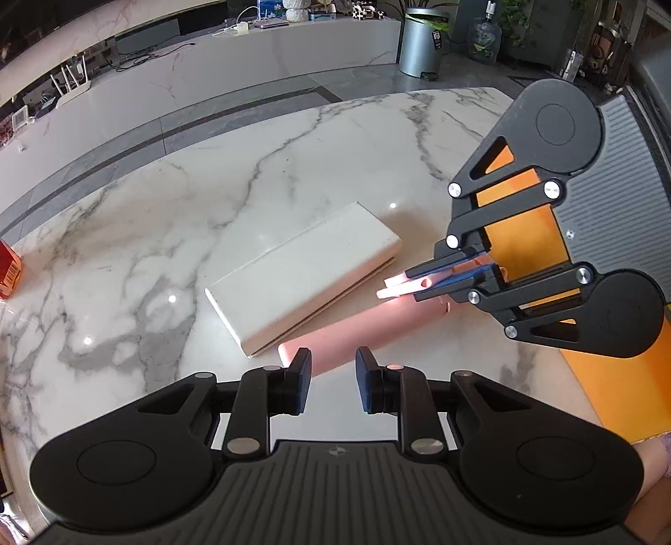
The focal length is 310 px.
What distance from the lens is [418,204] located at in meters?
0.320

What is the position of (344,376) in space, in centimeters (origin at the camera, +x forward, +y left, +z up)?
(22.2, -0.6, -7.1)

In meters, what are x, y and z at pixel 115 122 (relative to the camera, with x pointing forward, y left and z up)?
(1.072, 1.045, 0.749)

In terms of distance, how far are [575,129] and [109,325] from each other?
351 mm

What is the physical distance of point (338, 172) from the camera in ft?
1.125

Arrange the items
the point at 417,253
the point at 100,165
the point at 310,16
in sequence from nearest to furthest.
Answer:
the point at 417,253 < the point at 100,165 < the point at 310,16

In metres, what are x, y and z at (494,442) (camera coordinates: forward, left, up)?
(0.057, -0.036, -0.037)

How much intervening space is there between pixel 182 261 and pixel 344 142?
0.812ft

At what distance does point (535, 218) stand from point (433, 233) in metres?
0.107

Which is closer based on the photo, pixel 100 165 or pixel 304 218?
pixel 304 218

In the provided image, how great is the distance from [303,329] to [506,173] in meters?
0.179

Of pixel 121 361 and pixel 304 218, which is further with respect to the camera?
pixel 304 218

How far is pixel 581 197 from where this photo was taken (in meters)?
0.094

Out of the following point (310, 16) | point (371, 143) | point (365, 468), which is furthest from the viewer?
point (310, 16)

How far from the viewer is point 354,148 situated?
370 mm

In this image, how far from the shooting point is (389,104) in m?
0.447

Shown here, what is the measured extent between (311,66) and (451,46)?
138.2 centimetres

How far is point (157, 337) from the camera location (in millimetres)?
230

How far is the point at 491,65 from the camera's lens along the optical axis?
1878 millimetres

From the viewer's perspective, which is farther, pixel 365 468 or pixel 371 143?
pixel 371 143

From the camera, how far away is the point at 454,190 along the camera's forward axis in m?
0.142

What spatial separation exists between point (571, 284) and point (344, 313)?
0.172 metres

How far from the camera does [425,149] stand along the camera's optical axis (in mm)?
380
